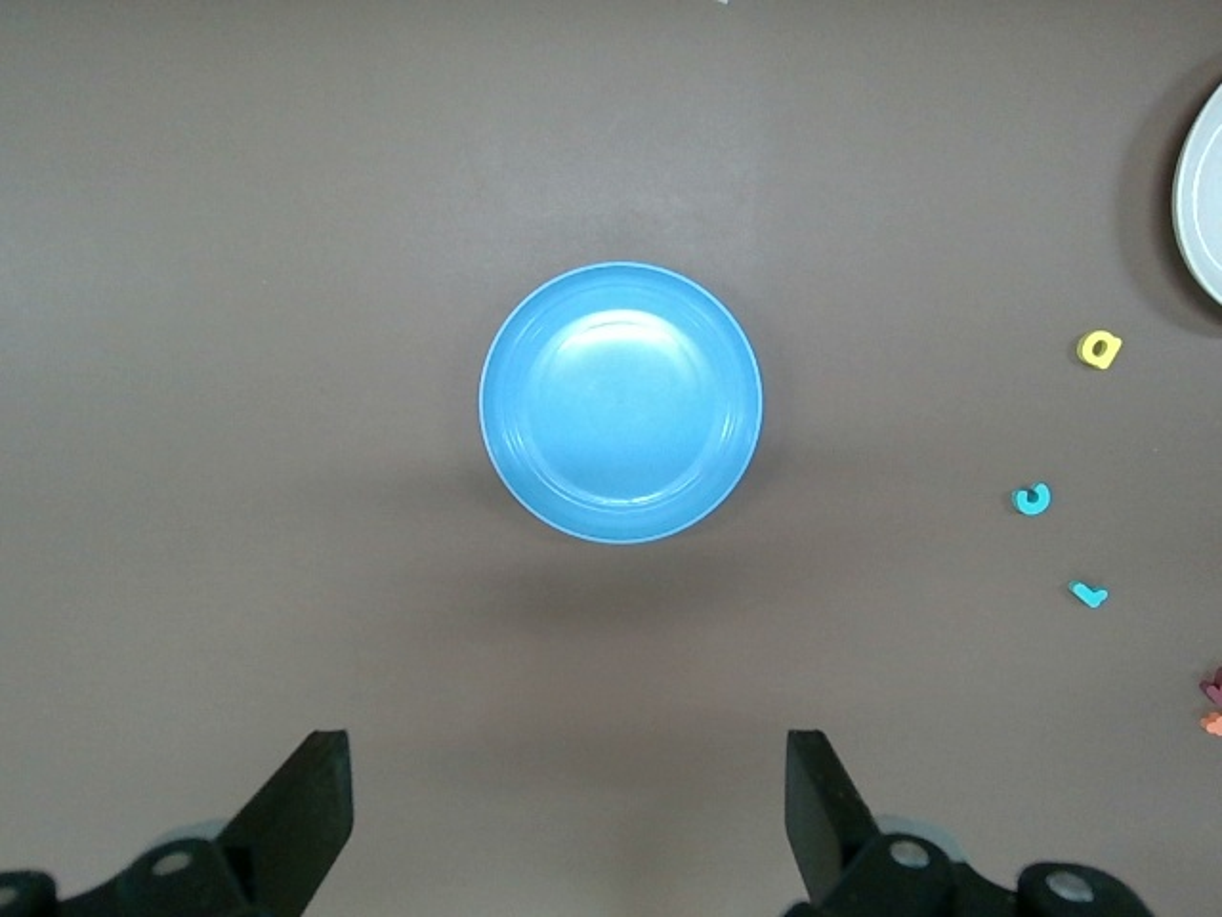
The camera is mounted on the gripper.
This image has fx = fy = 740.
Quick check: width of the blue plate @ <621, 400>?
around 0.200 metres

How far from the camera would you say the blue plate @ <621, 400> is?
around 0.539 metres

